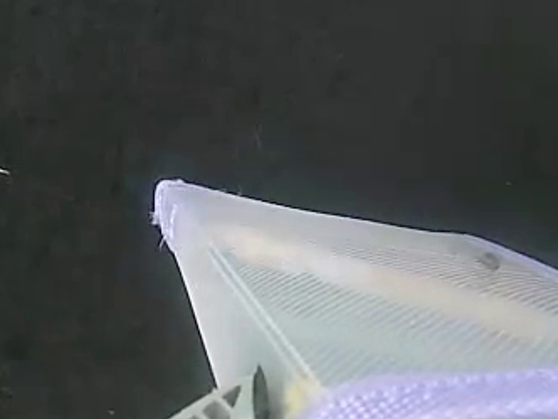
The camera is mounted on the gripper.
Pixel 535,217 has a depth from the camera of 32.8 centimeters.
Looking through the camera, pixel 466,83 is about 33.0 centimeters away.
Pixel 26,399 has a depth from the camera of 28.2 centimeters.
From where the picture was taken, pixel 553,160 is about 33.3 centimeters away.
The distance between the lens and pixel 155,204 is 28.9 centimeters.
